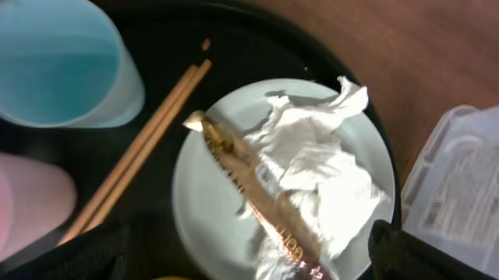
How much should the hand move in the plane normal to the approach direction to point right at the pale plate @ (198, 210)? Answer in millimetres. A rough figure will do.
left: 43 mm, down: 75 mm
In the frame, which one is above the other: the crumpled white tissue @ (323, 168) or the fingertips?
the crumpled white tissue @ (323, 168)
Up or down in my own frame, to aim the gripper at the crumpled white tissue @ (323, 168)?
down
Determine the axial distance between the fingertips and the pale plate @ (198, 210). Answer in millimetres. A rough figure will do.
100 mm
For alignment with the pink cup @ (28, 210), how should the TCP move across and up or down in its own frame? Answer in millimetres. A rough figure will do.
left: 125 mm, down: 25 mm
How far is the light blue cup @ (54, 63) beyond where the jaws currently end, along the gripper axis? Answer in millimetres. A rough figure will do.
103 mm
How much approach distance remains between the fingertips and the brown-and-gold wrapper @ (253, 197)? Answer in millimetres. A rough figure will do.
84 mm
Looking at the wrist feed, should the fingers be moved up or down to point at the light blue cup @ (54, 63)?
up
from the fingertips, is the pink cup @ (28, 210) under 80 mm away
no
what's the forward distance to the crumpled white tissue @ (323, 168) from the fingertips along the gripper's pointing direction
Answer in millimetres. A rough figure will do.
89 mm
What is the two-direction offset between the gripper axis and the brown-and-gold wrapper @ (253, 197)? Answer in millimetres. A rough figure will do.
right: 4 mm, down: 49 mm
